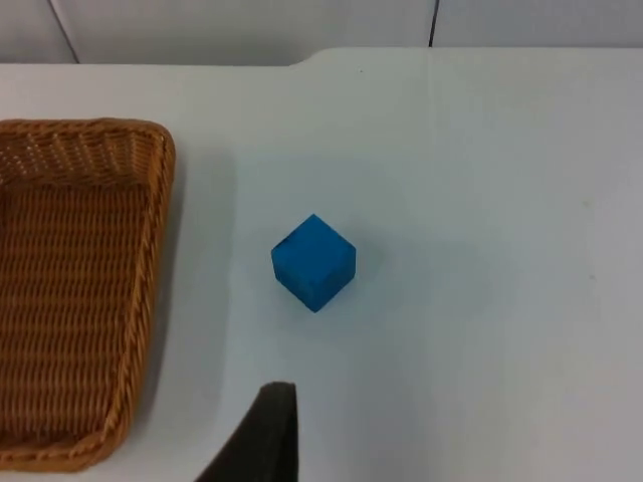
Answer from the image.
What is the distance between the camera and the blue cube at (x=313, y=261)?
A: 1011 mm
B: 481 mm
B
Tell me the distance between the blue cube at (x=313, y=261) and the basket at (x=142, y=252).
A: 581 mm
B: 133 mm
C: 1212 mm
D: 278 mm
B
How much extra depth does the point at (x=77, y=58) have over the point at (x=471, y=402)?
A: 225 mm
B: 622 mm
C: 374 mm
A
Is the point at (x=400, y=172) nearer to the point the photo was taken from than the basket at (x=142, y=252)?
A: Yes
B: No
B
